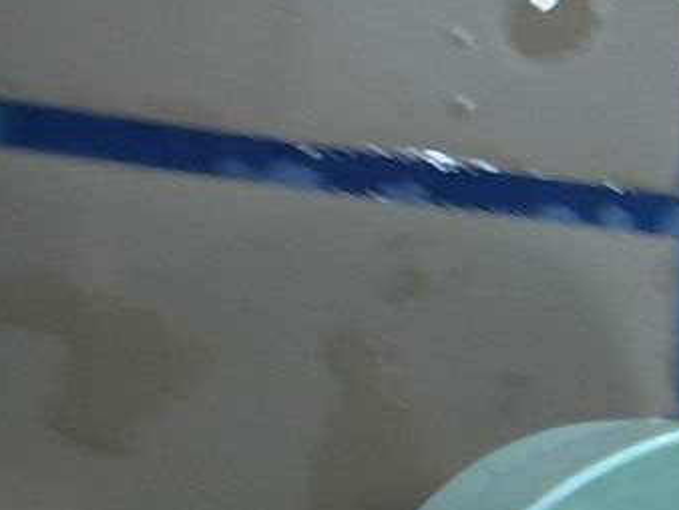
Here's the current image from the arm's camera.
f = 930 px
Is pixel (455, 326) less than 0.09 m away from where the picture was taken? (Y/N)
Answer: N
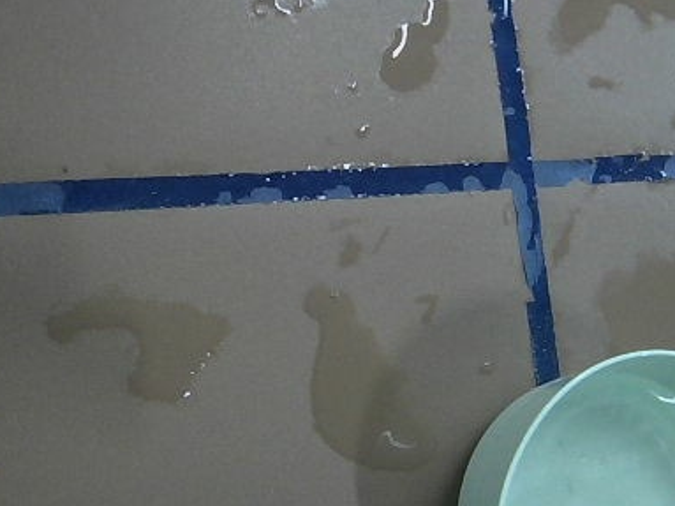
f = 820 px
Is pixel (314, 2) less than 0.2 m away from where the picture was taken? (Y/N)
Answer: N
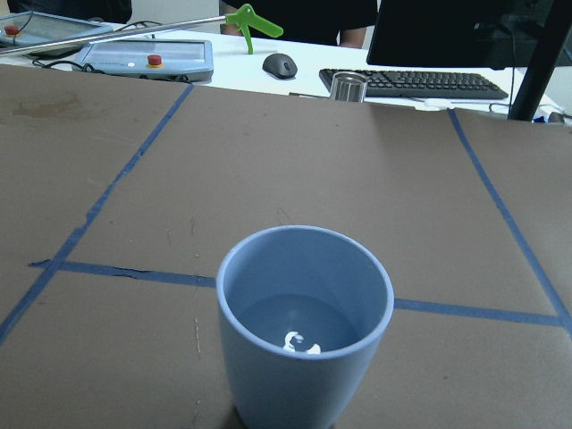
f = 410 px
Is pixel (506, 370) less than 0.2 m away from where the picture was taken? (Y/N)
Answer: N
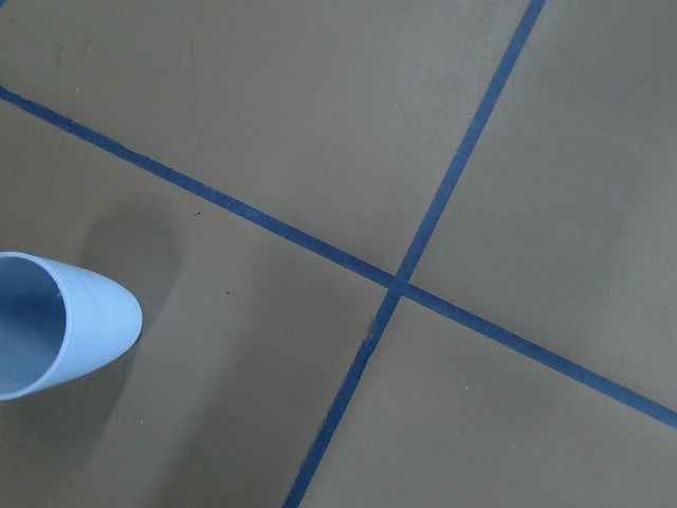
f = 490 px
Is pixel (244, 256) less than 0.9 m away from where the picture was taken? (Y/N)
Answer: Y
